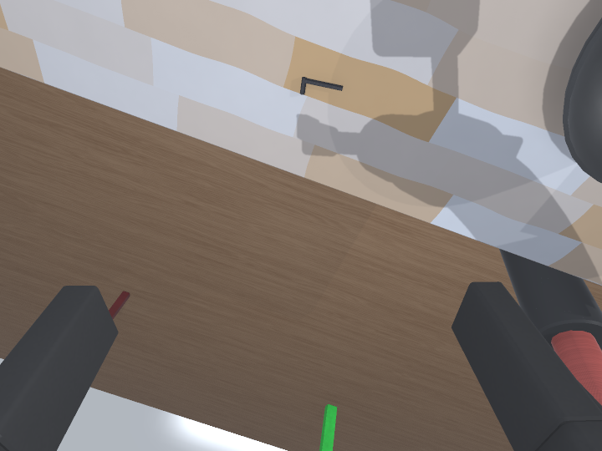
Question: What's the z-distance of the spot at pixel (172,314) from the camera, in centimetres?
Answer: 218.5

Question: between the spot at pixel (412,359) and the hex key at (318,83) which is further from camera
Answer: spot at pixel (412,359)

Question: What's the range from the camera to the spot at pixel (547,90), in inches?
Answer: 10.7

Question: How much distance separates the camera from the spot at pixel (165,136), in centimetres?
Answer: 125.7

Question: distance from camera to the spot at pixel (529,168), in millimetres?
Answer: 317

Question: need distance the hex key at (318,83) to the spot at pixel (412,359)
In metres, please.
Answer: 2.020

